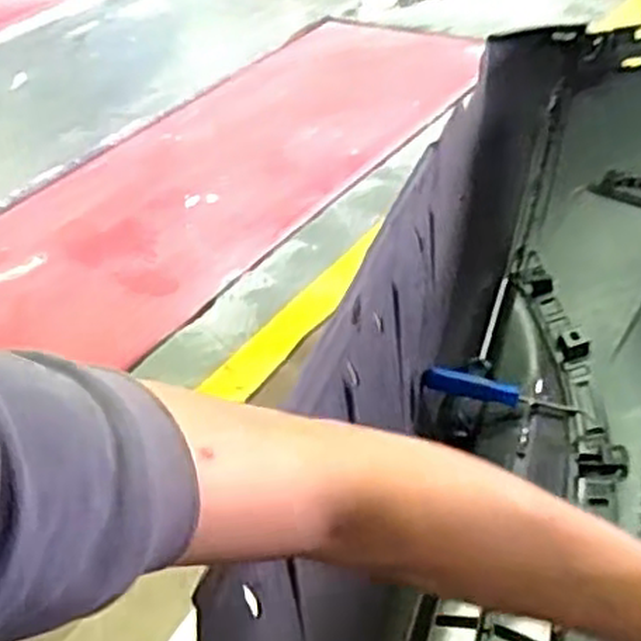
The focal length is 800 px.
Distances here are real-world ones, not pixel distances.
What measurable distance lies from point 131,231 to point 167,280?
0.15 metres

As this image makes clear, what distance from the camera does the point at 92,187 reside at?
1.50 m

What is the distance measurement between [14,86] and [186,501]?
6.472ft

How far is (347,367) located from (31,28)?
79.82 inches

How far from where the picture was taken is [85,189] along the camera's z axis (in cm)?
148.4

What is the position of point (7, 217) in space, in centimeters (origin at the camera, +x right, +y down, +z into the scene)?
(-57.8, -19.0, 145.3)

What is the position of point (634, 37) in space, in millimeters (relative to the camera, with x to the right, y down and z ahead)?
(390, -353, 1090)

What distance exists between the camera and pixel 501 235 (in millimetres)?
1068

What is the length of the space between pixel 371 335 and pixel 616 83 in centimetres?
61.9

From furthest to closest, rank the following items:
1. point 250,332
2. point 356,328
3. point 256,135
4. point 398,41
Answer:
point 398,41
point 256,135
point 250,332
point 356,328

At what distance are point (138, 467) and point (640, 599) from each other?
27.9 cm

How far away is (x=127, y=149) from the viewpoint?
1.65 m

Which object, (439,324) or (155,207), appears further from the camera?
(155,207)

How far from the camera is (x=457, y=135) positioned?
934 millimetres

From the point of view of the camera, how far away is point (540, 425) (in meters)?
0.89

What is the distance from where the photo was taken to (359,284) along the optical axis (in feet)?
2.08

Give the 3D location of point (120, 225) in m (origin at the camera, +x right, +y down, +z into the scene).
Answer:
(-0.351, -0.164, 1.392)

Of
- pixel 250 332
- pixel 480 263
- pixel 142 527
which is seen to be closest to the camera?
pixel 142 527

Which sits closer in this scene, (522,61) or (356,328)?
(356,328)

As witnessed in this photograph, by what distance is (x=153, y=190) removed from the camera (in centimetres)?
149.5

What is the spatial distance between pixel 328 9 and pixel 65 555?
2225mm

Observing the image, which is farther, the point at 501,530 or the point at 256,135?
the point at 256,135

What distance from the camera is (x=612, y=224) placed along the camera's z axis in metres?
1.07
